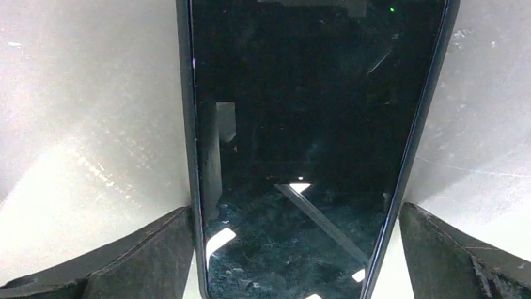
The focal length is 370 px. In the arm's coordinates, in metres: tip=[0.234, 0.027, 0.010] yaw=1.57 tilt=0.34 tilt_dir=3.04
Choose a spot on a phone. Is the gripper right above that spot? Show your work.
Phone: at (313, 44)
Going straight down, the gripper lands at: (296, 214)
Error right in the image ≈ 0.005 m
Error up in the image ≈ 0.069 m
Image right, in the arm's axes = (cos(yaw), sin(yaw)) = (cos(1.57), sin(1.57)) = (0.001, 1.000)
Image up, in the arm's axes = (-sin(yaw), cos(yaw)) = (-1.000, 0.001)
Move = error right · image right + error up · image up = 0.005 · (0.001, 1.000) + 0.069 · (-1.000, 0.001) = (-0.069, 0.005) m
New position = tip + move = (0.234, 0.027) + (-0.069, 0.005) = (0.165, 0.032) m
Distance to move = √((-0.069)² + 0.005²) = 0.069 m
Lined up (within 0.02 m)? 0.069 ≥ 0.02, so no
